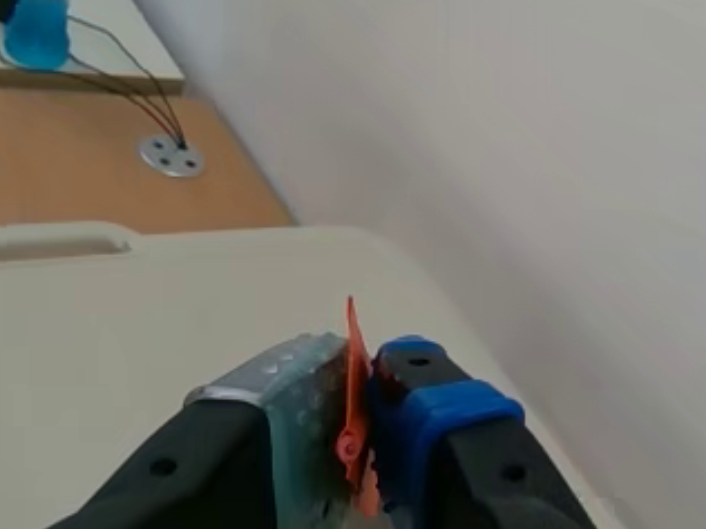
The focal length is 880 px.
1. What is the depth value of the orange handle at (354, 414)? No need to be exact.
Around 13 cm.
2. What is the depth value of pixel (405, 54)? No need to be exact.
Around 87 cm.
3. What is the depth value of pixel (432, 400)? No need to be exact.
Around 11 cm.
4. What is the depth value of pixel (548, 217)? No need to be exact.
Around 75 cm.
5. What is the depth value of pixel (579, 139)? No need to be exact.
Around 72 cm.
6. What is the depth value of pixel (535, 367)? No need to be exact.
Around 78 cm.
